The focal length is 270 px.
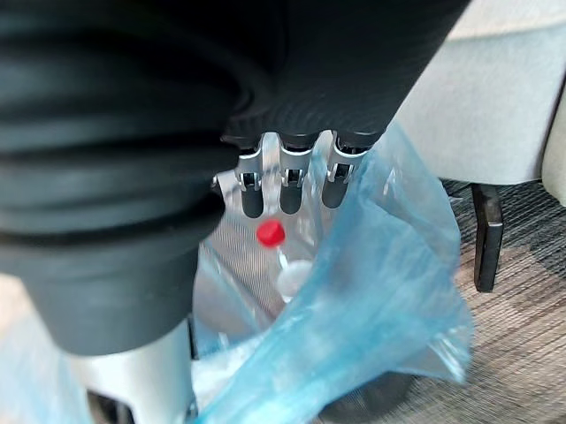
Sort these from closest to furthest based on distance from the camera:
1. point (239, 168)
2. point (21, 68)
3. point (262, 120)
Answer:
point (21, 68)
point (262, 120)
point (239, 168)

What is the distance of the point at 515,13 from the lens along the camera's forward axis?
0.569ft

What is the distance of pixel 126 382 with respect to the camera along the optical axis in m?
0.07

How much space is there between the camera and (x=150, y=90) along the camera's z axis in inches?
1.71

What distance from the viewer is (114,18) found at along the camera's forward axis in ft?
0.12

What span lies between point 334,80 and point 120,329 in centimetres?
7.7

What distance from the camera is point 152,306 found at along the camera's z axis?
6.3 centimetres

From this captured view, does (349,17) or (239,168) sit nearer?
(349,17)

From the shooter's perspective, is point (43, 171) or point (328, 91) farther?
point (328, 91)

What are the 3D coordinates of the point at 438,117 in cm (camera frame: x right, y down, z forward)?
(15.1, -9.7, 24.5)

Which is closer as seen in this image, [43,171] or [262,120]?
[43,171]

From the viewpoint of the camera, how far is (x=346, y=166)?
14.1cm

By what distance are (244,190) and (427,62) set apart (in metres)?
0.11

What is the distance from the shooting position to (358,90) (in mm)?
69

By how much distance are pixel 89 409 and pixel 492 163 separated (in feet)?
1.07

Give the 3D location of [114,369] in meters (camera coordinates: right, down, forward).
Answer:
(-0.039, 0.036, 0.066)

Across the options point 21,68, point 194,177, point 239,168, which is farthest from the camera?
point 239,168

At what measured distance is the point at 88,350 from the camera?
0.06 metres

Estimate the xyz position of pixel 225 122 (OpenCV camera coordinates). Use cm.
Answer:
(-1.1, -2.2, 5.9)

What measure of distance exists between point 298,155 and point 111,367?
0.11 m

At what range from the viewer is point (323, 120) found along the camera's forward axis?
0.266 ft

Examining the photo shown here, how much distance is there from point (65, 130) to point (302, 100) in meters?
0.05
